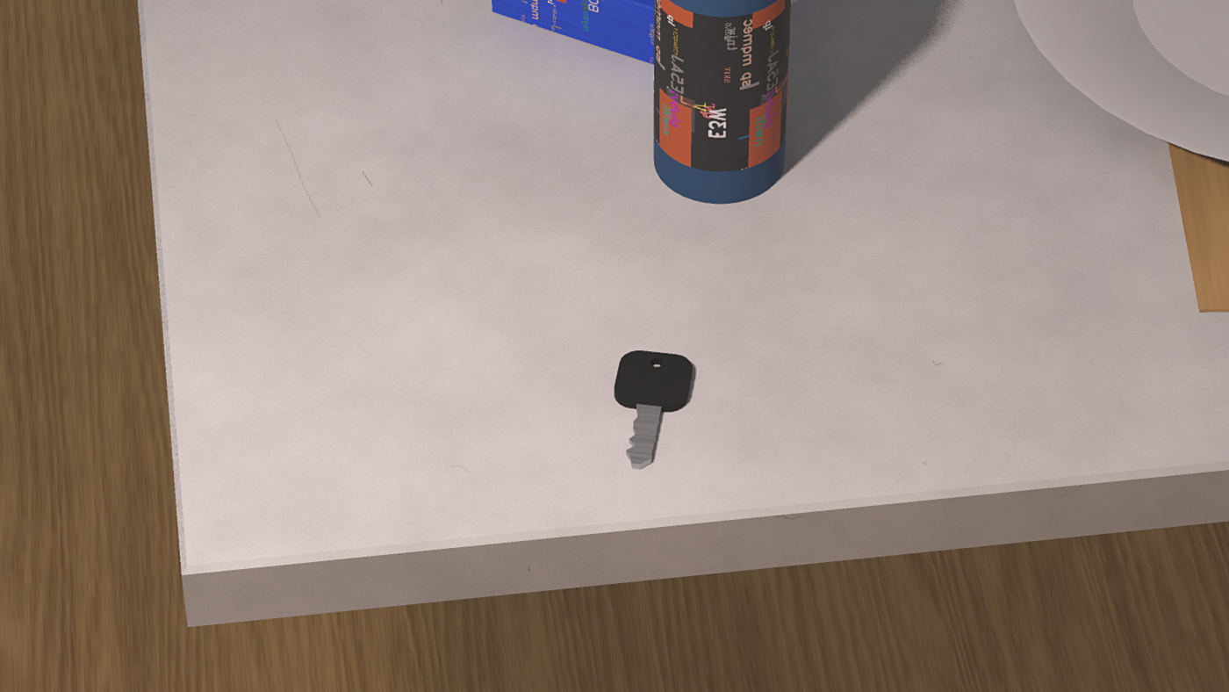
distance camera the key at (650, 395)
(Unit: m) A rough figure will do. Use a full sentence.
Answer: The distance between the lens and the key at (650, 395) is 1.3 meters.
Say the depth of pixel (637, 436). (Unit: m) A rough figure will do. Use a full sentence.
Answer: The z-distance from the camera to pixel (637, 436) is 1.3 meters.
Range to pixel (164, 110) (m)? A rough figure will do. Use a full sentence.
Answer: Measured from the camera, pixel (164, 110) is 1.4 meters away.
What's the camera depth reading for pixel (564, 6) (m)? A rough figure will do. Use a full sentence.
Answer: The distance between the camera and pixel (564, 6) comes out to 1.4 meters.
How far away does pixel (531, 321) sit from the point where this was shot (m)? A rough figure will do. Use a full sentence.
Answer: The camera depth at pixel (531, 321) is 1.3 meters.
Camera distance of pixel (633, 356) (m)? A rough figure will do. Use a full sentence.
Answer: The estimated depth of pixel (633, 356) from the camera is 1.3 meters.
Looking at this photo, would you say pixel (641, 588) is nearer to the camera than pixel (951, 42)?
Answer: Nope.
